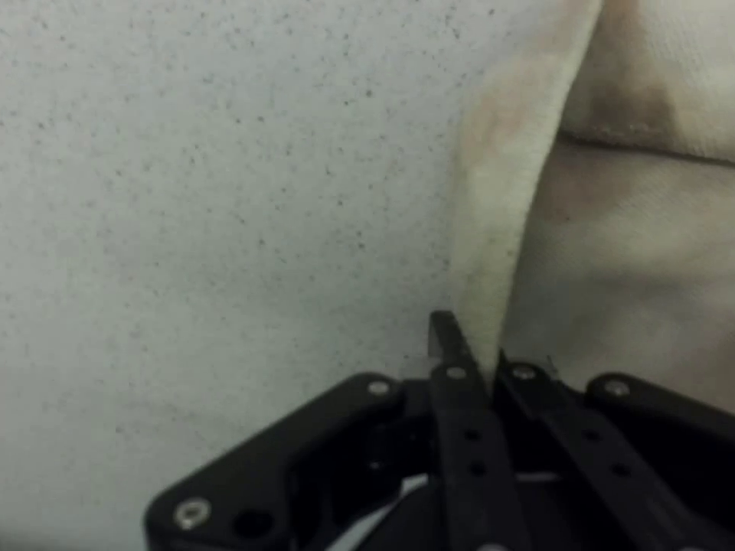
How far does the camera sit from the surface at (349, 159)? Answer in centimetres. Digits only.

22.5

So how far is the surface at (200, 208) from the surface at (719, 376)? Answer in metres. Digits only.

0.241

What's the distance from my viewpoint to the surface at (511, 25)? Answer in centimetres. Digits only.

20.1

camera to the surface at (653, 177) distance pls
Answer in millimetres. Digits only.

222

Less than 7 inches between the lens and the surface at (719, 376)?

no

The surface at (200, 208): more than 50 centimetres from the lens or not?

no

